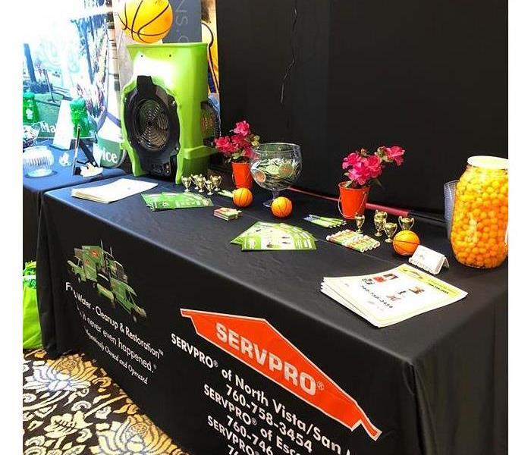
Farther one, the orange candy in jar located at x=482, y=213 or the spot at x=233, y=112?

the spot at x=233, y=112

Give the depth of the green bag on floor located at x=30, y=309 relative to the camera. Answer in m. No need to be exact.

about 2.8 m

Report the point-to-point distance between the green bag on floor located at x=30, y=309 and the informational booklet located at x=391, y=294. Answer in m. No need to be exact.

about 1.6 m

Is the informational booklet located at x=391, y=294 further back in the scene than the spot at x=193, y=381? Return a boolean.

false

Tell me the distance from the viewpoint to the spot at x=135, y=266. Answer in m. No need to be exact.

about 2.2 m

